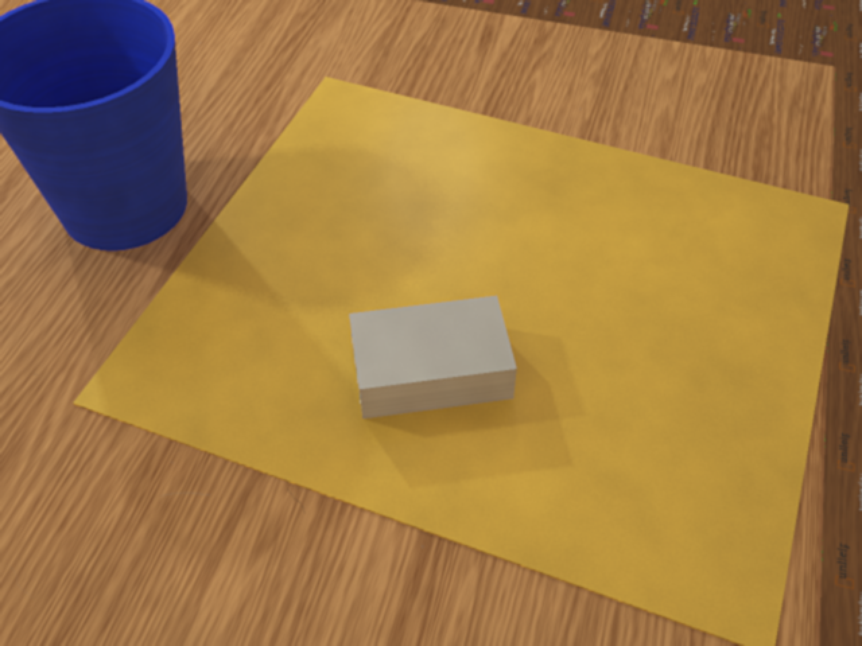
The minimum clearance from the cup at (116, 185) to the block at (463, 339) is 12 centimeters.
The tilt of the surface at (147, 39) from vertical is 8 degrees.
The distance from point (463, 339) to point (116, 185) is 17 centimeters.
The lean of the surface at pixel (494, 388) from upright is 0 degrees.
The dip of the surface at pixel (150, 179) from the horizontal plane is 82 degrees.
